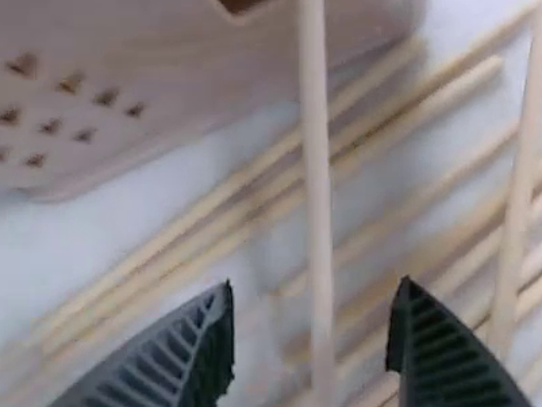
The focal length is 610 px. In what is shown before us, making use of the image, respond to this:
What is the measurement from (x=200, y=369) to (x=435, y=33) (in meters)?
0.106

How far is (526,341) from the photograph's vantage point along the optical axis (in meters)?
0.163

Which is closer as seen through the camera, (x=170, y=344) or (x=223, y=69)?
(x=170, y=344)

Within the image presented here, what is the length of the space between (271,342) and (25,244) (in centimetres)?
7.9

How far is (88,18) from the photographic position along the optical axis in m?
0.100

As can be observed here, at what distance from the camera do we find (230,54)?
13.6 cm

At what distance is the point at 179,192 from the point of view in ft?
0.574

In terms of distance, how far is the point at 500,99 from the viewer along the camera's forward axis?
0.159 metres

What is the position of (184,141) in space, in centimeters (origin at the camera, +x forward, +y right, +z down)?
(17.3, -2.5, -1.8)

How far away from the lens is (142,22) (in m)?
0.108

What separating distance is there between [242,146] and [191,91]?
0.096 feet

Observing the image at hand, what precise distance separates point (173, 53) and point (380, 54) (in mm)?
64

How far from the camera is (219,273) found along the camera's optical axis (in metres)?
0.174

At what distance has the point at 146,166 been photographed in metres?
0.176

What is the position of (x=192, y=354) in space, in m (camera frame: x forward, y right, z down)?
(0.109, -0.014, 0.027)

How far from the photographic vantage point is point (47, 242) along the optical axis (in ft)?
0.598

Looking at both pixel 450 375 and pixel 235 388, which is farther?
pixel 235 388

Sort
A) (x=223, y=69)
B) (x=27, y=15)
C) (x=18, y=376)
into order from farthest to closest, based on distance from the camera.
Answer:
(x=18, y=376) → (x=223, y=69) → (x=27, y=15)

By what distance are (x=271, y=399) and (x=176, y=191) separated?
6.4 centimetres

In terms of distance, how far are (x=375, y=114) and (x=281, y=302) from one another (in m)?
0.057

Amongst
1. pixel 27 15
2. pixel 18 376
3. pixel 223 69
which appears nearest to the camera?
pixel 27 15

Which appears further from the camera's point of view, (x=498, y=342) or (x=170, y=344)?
(x=498, y=342)

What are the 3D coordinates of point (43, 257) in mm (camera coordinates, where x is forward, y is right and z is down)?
(183, -68, 16)
